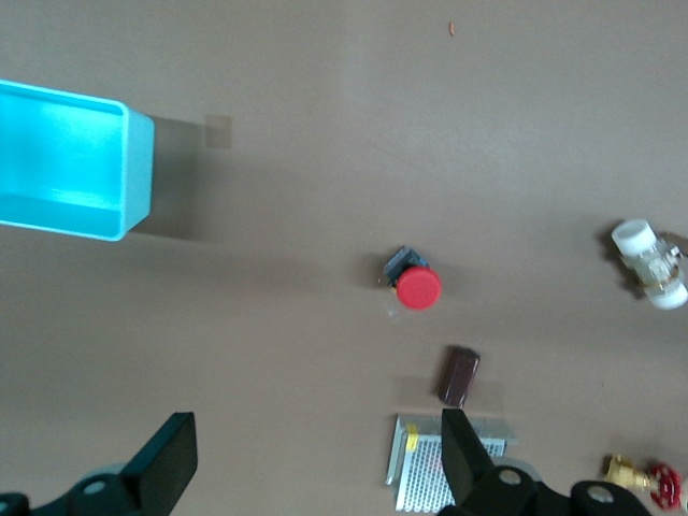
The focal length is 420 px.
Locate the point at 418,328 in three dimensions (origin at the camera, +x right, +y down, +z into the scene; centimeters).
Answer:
(7.6, 7.0, 44.7)

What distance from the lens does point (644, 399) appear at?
0.489 metres

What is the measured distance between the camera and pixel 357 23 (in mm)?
363

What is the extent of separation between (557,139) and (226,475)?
51.2cm

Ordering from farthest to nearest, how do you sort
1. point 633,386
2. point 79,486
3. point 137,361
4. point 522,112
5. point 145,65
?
point 633,386 → point 137,361 → point 522,112 → point 145,65 → point 79,486

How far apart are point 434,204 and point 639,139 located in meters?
0.210

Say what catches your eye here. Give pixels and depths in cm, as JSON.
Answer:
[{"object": "red button", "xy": [417, 289], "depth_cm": 35.5}, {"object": "cyan box", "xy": [65, 161], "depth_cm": 37.9}]

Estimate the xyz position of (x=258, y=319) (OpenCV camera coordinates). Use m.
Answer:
(-0.092, 0.059, 0.433)

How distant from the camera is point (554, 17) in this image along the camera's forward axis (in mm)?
371

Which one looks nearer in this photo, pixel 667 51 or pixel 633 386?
pixel 667 51

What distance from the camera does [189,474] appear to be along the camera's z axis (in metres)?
0.144

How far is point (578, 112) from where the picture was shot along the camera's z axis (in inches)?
15.54

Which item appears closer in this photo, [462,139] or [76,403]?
[462,139]

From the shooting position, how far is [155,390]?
44.9 cm

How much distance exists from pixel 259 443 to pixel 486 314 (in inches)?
11.54

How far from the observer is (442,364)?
46.0 centimetres

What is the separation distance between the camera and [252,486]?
1.609 ft

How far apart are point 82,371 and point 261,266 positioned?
0.225 m
